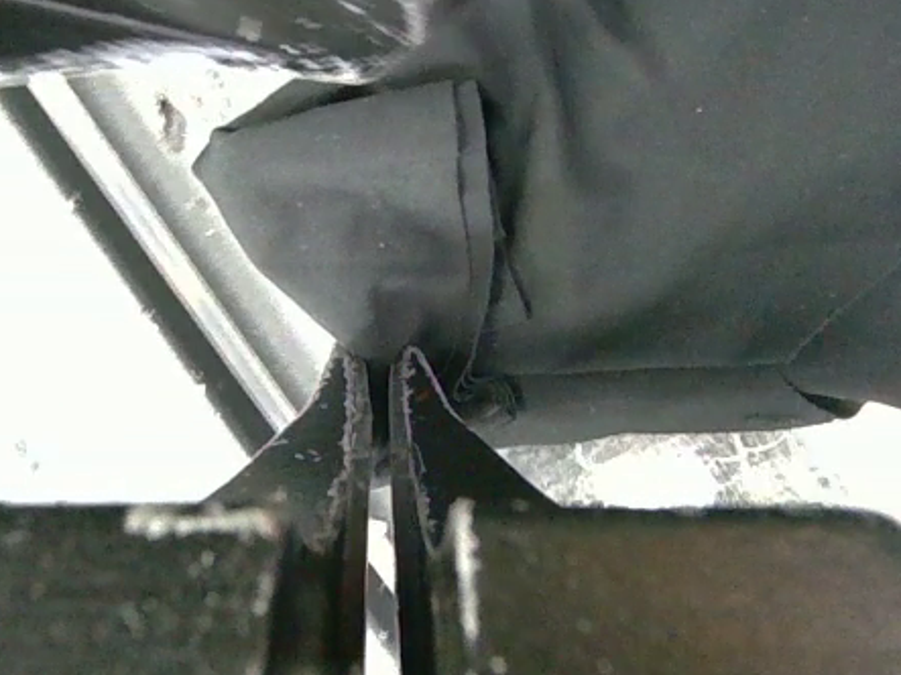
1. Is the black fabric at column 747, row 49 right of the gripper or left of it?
Right.
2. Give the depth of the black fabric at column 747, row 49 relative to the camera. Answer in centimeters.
11.4 cm.
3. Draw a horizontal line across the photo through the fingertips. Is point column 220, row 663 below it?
Yes.
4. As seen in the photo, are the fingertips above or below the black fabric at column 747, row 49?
Below.
